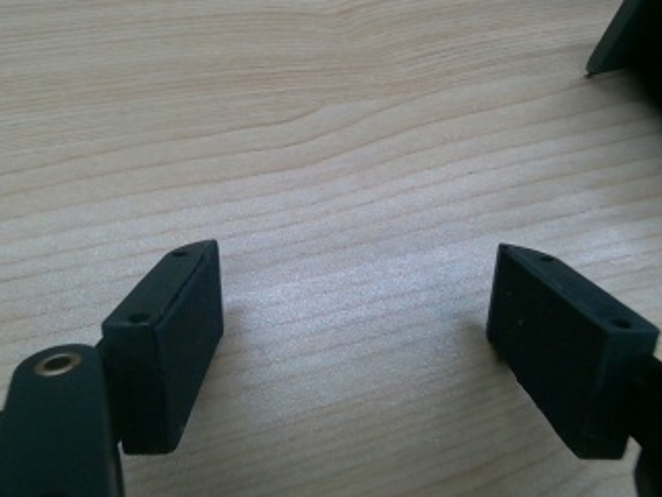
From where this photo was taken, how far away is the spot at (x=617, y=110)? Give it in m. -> Estimated at 0.152 m.
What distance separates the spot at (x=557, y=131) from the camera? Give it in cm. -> The spot at (x=557, y=131) sits about 14.6 cm away.
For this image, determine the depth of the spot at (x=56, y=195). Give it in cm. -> Estimated at 12.6 cm.
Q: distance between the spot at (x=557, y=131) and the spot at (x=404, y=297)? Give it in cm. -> It comes to 7.9 cm.
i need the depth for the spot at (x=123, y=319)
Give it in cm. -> Somewhere near 6.5 cm.
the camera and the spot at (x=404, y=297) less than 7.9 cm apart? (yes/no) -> No
